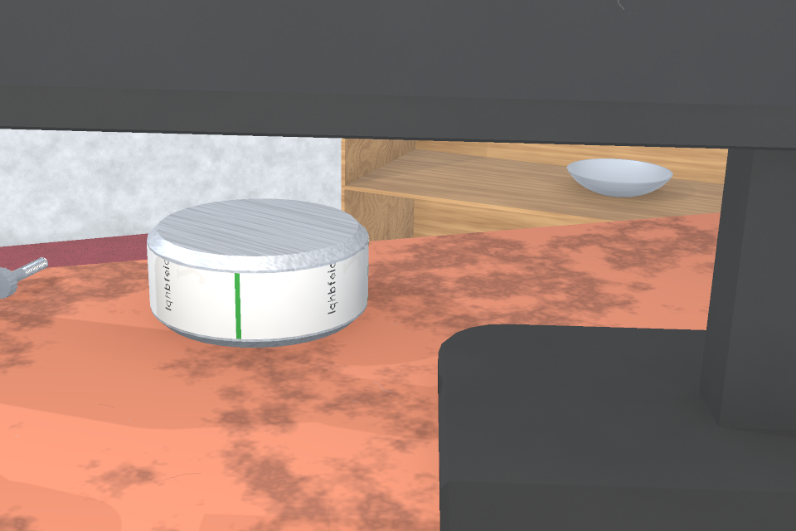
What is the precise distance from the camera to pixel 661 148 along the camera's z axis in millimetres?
1640

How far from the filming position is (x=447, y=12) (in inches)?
10.90

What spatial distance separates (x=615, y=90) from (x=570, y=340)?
125mm

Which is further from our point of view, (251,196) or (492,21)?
(251,196)

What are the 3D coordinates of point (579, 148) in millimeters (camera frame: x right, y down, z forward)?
(280, -182, 1690)

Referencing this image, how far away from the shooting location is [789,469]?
30.0 centimetres

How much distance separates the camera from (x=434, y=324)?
42.2 centimetres

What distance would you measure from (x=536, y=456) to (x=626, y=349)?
87mm

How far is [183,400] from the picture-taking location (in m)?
0.355

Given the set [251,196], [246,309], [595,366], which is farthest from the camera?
[251,196]

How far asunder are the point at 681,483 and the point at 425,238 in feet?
0.834

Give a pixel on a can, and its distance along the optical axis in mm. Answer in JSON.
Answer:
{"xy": [258, 272], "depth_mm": 384}

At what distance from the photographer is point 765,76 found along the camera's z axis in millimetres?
280

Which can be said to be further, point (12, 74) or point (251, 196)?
point (251, 196)

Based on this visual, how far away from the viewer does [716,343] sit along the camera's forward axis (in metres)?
0.328

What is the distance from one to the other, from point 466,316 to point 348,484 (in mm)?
137

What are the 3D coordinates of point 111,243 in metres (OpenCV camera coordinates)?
(-0.917, -0.070, 3.494)

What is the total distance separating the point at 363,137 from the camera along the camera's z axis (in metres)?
0.289
